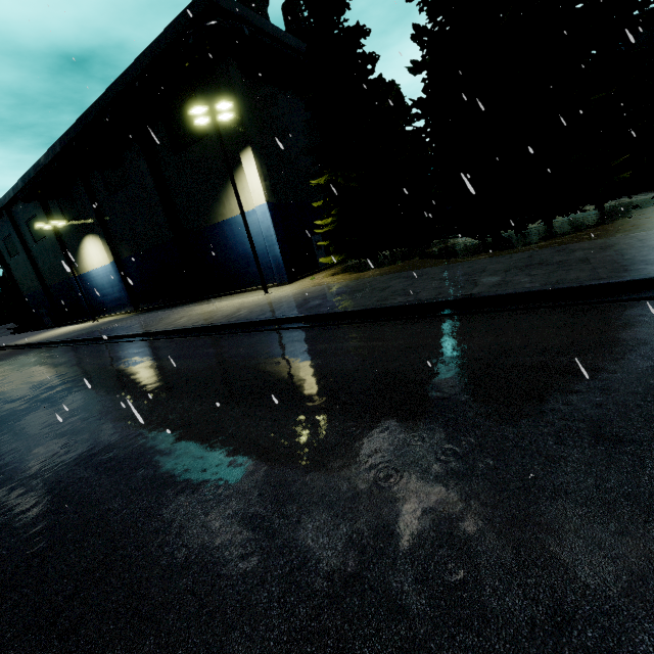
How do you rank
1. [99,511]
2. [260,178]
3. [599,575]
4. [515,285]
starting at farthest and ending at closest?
[260,178], [515,285], [99,511], [599,575]

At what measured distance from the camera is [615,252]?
7.99 metres

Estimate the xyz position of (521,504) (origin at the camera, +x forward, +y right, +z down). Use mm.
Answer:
(2541, 1513, 1378)

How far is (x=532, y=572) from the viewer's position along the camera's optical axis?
207cm

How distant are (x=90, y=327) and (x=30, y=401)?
64.4ft

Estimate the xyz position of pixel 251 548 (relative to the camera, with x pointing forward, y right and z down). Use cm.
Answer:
(277, -64, 188)

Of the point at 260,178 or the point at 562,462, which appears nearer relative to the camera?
the point at 562,462

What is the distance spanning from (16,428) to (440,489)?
9219mm

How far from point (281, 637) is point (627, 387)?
4.05 meters

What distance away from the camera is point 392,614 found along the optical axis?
6.71ft

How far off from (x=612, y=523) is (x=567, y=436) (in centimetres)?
96

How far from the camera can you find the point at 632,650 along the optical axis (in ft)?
5.37

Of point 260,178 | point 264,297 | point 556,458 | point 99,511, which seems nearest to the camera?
point 556,458

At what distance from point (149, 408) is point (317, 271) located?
62.2 feet

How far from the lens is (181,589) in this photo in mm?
2572

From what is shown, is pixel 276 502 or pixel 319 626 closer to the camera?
pixel 319 626

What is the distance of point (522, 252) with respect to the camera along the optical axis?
1098cm

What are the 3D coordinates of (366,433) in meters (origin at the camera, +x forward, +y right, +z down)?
(3.92, 0.47, 1.28)

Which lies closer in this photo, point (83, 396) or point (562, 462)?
point (562, 462)

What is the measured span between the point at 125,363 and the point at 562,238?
54.8 feet

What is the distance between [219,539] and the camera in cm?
295

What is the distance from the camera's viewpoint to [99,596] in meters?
2.70

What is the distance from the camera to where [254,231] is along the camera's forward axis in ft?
72.4
